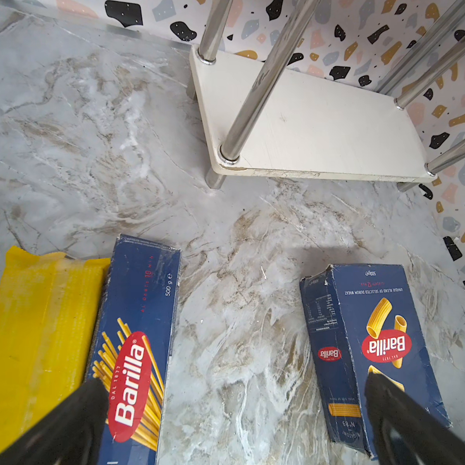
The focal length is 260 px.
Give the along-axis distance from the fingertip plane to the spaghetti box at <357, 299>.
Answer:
Around 20.1cm.
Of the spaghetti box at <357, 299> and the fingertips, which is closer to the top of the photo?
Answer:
The spaghetti box at <357, 299>.
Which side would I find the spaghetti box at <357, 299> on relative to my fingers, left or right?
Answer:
Right.
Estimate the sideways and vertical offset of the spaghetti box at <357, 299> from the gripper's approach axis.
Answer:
Right: 15.1cm, then down: 12.1cm.
